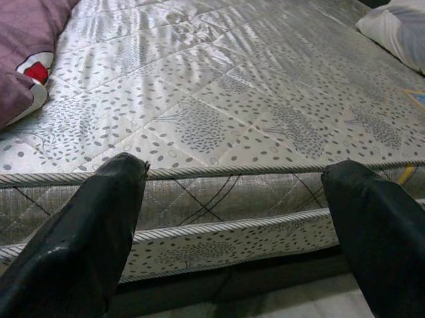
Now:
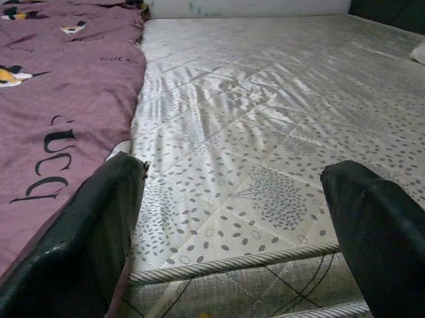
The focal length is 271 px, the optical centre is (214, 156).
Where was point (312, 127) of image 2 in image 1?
[249, 70]
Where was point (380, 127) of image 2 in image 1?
[309, 80]
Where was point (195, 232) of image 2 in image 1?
[113, 146]
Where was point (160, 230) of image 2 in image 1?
[76, 141]
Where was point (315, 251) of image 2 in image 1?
[223, 171]
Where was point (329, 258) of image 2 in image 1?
[235, 179]
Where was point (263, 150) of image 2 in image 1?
[197, 83]
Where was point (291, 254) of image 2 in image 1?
[200, 171]
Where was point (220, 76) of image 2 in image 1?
[169, 7]
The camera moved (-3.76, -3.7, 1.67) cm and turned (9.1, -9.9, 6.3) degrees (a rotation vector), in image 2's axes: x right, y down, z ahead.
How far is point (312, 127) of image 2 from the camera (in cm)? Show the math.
Match in image 1: (249, 70)
Lens distortion: small
With the camera's turn undone = (249, 70) rotated by (-9.1, 9.9, -6.3) degrees = (288, 108)
Shift in x = 288 - 312 = -24 px
Pixels from centre = 288 - 214 = 74 px
Depth = (focal length · move right - pixels from centre · move ahead) / shift = (271 · (-3.76) - 74 · 1.67) / (-24) = (-1018.96 - 123.58) / (-24) = -1142.54 / (-24) = 47.6 cm
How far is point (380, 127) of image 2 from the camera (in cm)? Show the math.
Match in image 1: (309, 80)
Lens distortion: small
With the camera's turn undone = (309, 80) rotated by (-9.1, 9.9, -6.3) degrees = (354, 108)
Shift in x = 354 - 380 = -26 px
Pixels from centre = 354 - 214 = 140 px
Depth = (focal length · move right - pixels from centre · move ahead) / shift = (271 · (-3.76) - 140 · 1.67) / (-26) = (-1018.96 - 233.8) / (-26) = -1252.76 / (-26) = 48.2 cm
